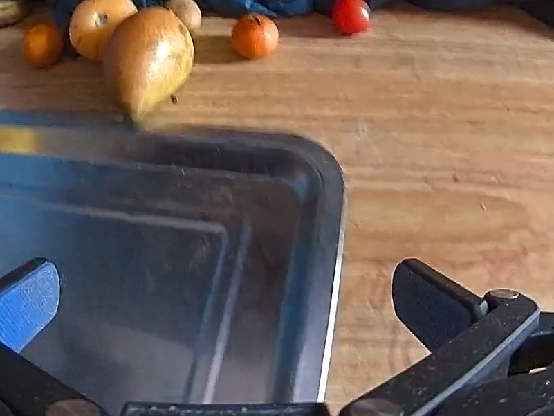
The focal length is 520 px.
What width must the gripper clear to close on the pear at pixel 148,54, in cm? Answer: roughly 5.6 cm
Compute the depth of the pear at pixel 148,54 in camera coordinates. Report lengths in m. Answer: roughly 0.279 m
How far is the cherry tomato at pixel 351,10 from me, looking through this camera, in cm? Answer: roughly 32.0 cm
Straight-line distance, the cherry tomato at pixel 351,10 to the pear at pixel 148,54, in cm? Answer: roughly 13.5 cm
